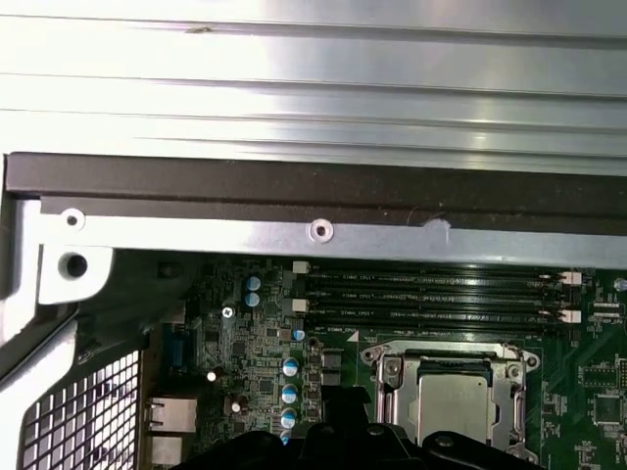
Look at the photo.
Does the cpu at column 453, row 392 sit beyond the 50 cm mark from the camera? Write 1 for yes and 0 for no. 0
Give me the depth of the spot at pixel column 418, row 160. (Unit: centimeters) Approx. 25.7 cm.
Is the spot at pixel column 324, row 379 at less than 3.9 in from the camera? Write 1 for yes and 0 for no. 0
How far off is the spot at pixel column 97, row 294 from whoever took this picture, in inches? Approx. 3.1 in.
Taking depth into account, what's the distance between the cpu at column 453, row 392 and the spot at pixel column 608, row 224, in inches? Approx. 6.4 in.
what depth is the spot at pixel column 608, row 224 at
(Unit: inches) Approx. 3.0 in.
